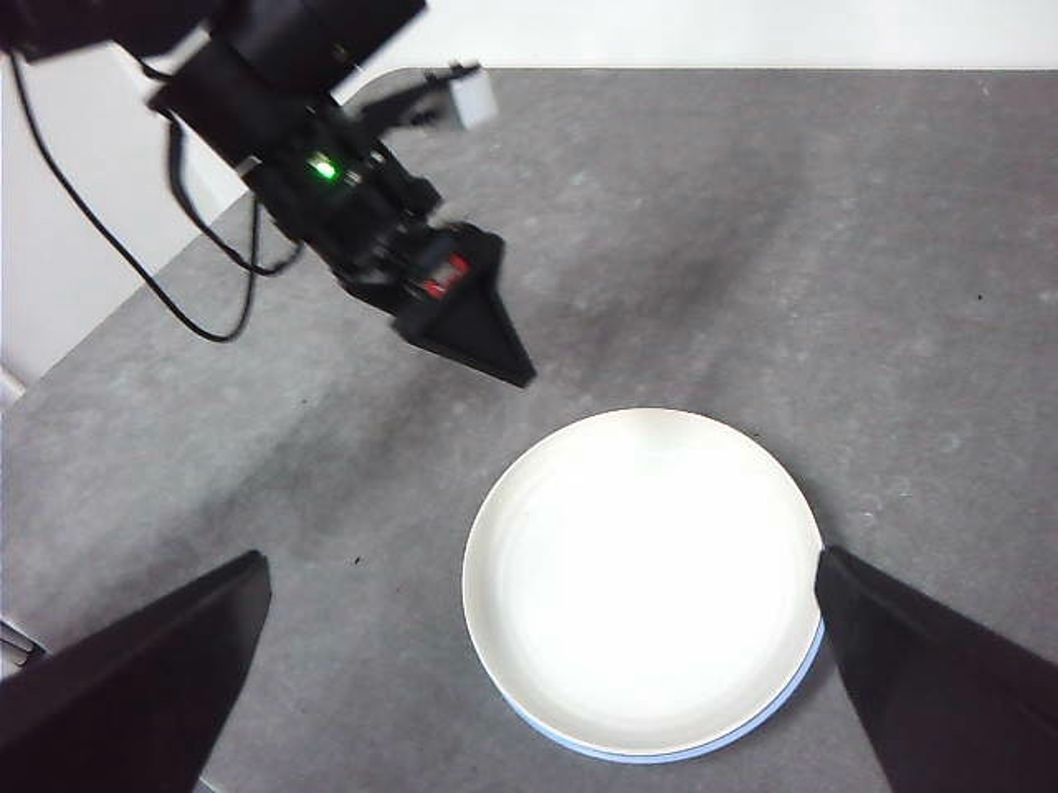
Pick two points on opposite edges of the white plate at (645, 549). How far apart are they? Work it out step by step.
True size: about 21.0 cm
Edge pixels: (642, 408), (642, 762)
Apparent size = 762 - 408 = 354 px
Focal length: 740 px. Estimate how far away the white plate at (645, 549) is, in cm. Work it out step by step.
Depth = focal length * true size / apparent size = 740 * 21.0 / 354 = 43.9 cm
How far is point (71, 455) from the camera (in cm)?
66.2
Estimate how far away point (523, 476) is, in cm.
48.9
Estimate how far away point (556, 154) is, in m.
0.758
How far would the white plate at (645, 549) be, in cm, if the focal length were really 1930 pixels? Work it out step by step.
Depth = focal length * true size / apparent size = 1930 * 21.0 / 354 = 114.5 cm
